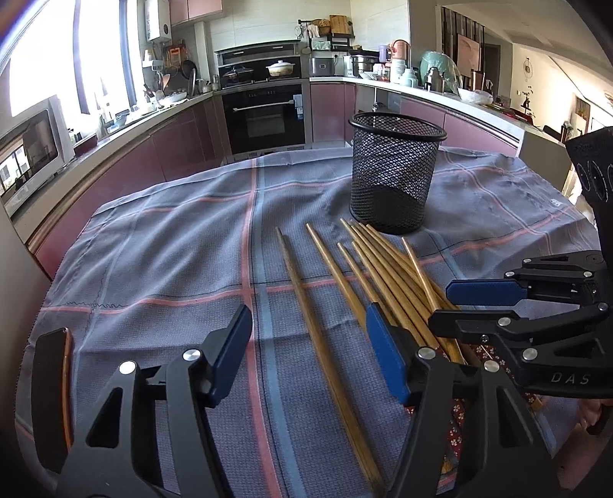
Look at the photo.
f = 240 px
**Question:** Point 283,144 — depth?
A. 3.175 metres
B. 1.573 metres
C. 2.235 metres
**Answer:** C. 2.235 metres

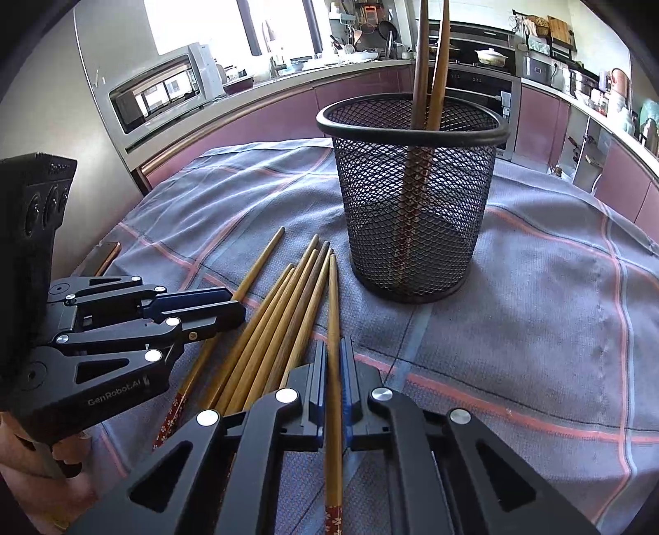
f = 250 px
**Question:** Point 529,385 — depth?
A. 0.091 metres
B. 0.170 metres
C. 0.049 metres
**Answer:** A. 0.091 metres

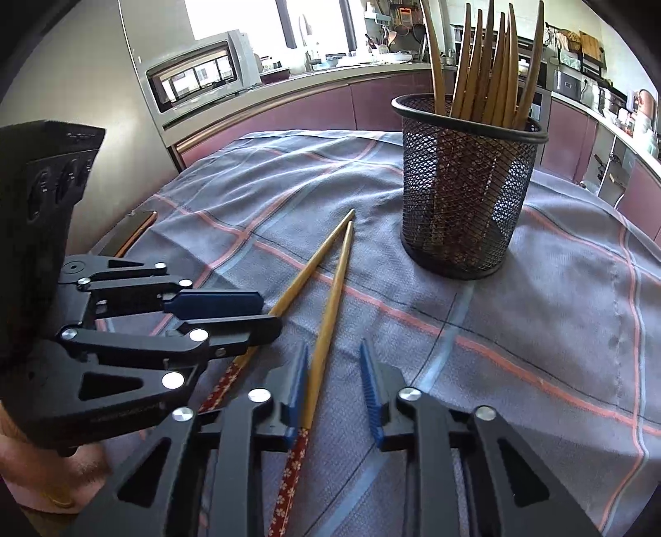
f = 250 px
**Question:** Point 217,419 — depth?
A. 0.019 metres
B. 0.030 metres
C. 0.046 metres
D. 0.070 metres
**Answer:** D. 0.070 metres

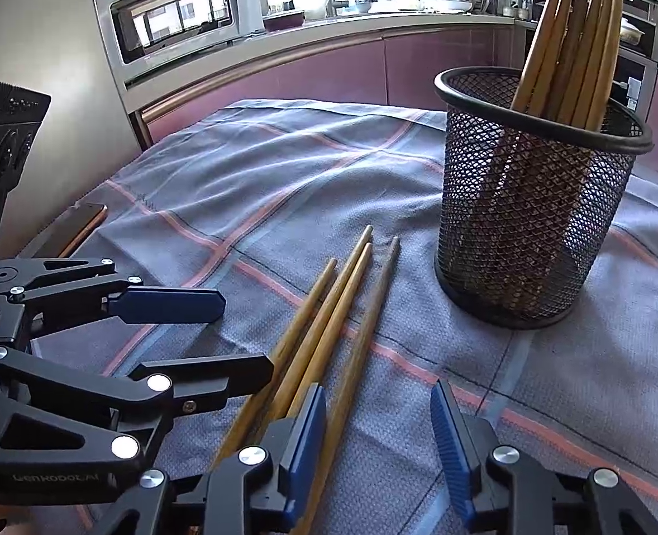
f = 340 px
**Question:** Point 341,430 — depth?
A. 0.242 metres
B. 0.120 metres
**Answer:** B. 0.120 metres

